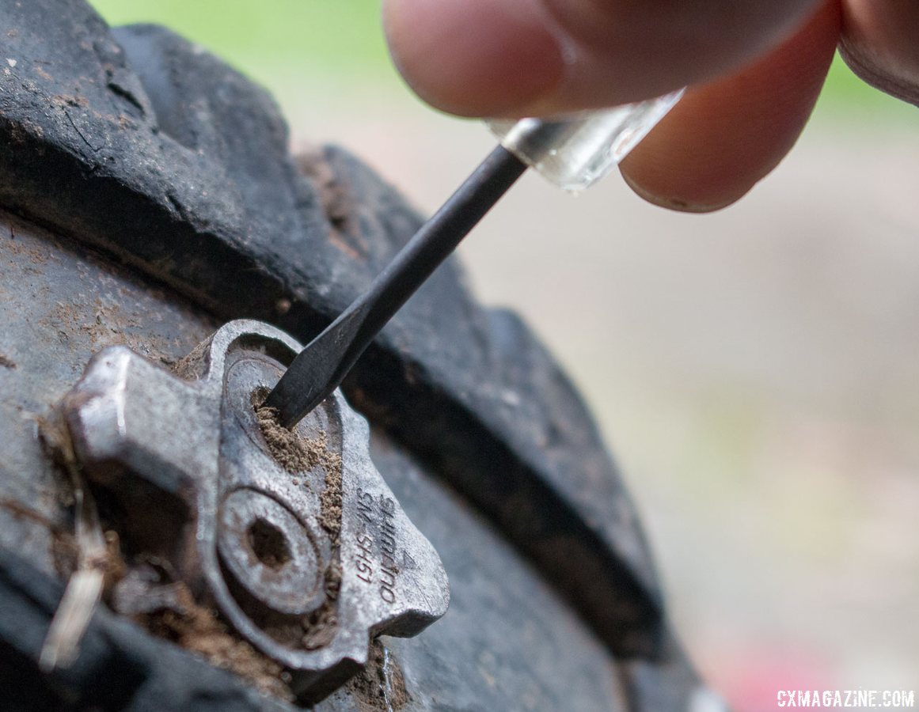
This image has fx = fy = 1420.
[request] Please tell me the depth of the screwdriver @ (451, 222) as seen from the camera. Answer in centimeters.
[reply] 11.5 centimeters.
